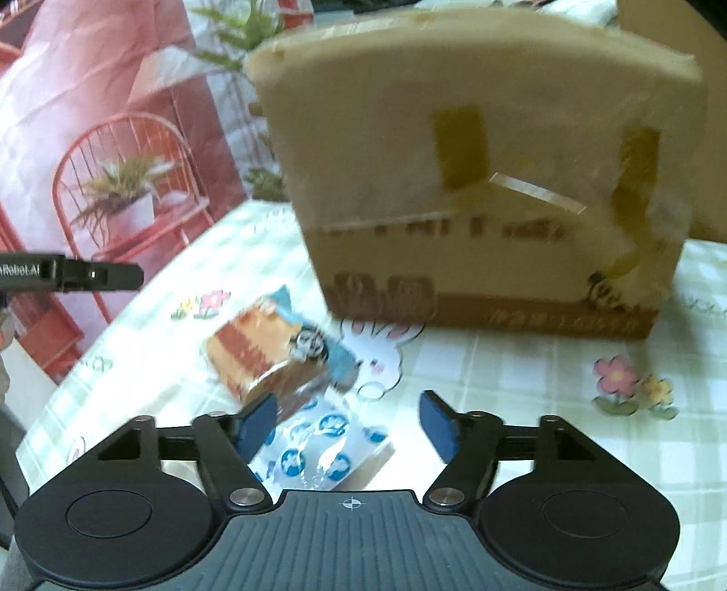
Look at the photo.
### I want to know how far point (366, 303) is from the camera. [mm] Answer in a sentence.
From the lens, point (366, 303) is about 273 mm away.

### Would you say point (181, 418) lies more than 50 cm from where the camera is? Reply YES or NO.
NO

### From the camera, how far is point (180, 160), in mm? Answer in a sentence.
In camera coordinates, point (180, 160) has a depth of 783 mm.

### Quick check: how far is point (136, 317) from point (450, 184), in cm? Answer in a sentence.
The Euclidean distance from point (136, 317) to point (450, 184) measures 41.4 cm.

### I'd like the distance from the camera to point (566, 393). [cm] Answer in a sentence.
The range from the camera to point (566, 393) is 19.5 cm.

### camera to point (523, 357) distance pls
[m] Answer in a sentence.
The range from the camera to point (523, 357) is 0.227 m.

